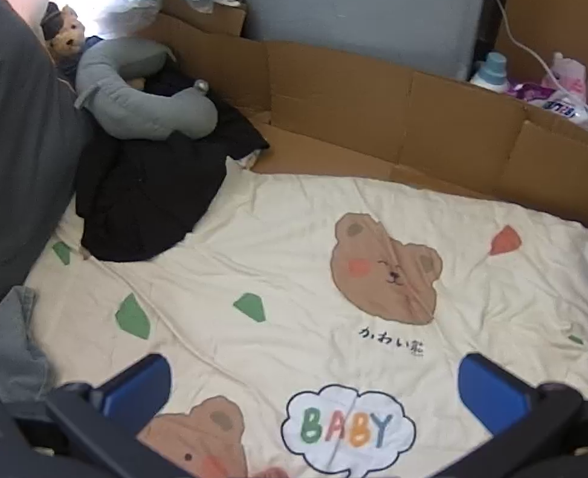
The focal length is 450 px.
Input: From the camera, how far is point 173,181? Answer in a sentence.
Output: Point 173,181 sits about 711 mm away.
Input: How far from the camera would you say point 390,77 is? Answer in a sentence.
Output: I'd estimate 724 mm.
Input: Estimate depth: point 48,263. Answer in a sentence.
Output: It's about 675 mm away.
